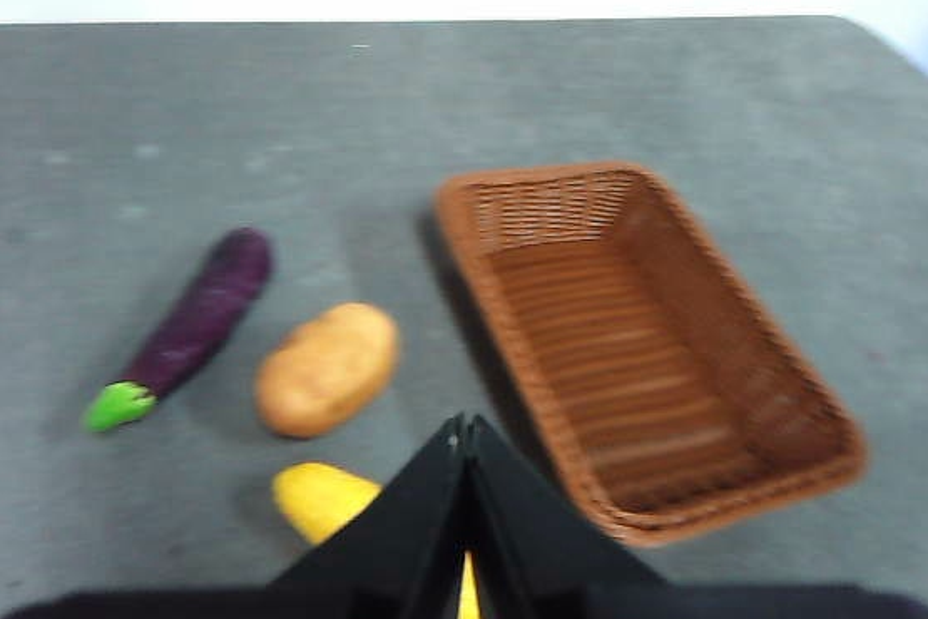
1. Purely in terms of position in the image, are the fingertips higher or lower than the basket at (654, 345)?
lower
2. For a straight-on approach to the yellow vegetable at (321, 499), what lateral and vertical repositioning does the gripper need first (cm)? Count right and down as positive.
-7.4, 16.8
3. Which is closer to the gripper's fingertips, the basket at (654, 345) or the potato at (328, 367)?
potato
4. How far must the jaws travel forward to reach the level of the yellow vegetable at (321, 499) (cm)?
21.5
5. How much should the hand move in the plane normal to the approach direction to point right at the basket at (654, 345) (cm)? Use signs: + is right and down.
13.9, 16.4
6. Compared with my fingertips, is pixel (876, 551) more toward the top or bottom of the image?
bottom
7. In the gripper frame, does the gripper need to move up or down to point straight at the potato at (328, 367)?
down
